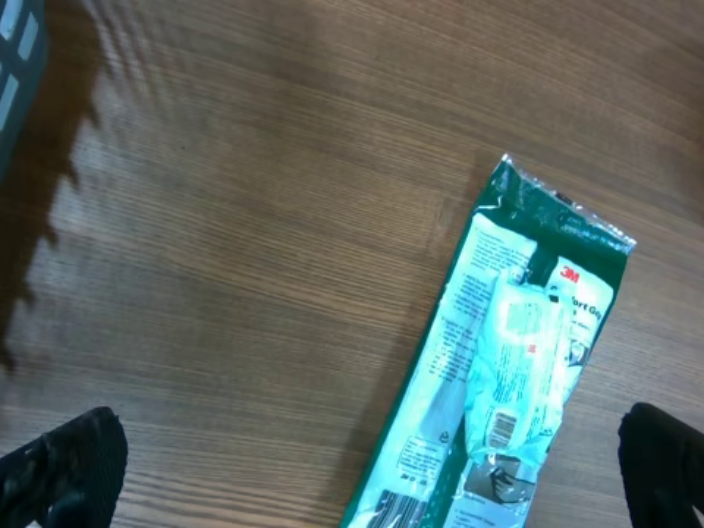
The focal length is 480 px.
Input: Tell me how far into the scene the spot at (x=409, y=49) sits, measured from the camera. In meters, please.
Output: approx. 0.325 m
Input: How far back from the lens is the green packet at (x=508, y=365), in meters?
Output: approx. 0.297 m
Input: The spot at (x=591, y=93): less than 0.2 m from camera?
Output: no
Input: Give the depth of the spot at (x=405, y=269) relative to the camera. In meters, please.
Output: approx. 0.324 m
